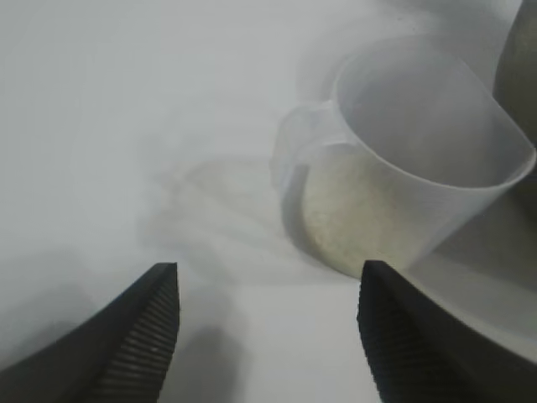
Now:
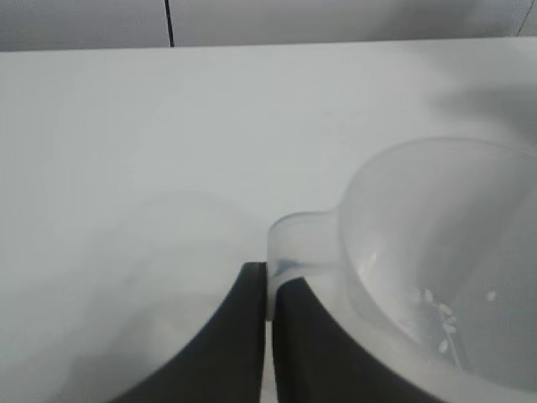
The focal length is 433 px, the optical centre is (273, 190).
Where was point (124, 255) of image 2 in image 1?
[59, 86]
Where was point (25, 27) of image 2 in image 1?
out of view
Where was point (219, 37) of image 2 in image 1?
out of view
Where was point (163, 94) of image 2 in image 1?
out of view
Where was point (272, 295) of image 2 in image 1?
on the gripper
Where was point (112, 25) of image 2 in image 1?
out of view
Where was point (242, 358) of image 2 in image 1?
on the gripper
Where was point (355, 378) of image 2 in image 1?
on the gripper
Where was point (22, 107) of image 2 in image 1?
out of view
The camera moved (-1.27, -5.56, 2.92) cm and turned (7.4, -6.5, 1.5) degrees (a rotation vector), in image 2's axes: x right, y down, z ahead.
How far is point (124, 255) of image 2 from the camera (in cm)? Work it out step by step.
Match in image 1: (59, 86)
Lens distortion: small
With the camera's turn undone = (59, 86) rotated by (-7.4, 6.5, -1.5) degrees = (119, 152)
Disparity in y = 152 - 255 = -103 px
Pixels from centre = 152 - 190 = -38 px
Depth = (focal length * move down - pixels from centre * move ahead) / disparity = (433 * (-5.56) - (-38) * 2.92) / (-103) = (-2407.48 - (-110.96)) / (-103) = -2296.52 / (-103) = 22.3 cm
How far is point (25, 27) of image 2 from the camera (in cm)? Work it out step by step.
Match in image 1: out of view, so can't triangulate
Estimated depth ~ 41.9 cm
